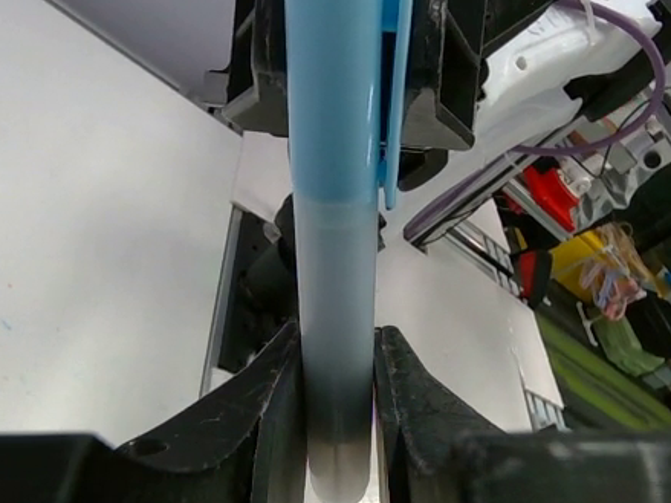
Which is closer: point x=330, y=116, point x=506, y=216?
point x=330, y=116
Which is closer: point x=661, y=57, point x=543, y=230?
point x=661, y=57
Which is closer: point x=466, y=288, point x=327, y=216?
point x=327, y=216
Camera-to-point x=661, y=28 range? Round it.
about 15 inches
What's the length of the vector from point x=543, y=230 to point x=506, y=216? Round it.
about 4 inches
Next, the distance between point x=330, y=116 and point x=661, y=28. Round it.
about 16 inches
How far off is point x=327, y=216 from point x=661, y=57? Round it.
about 16 inches
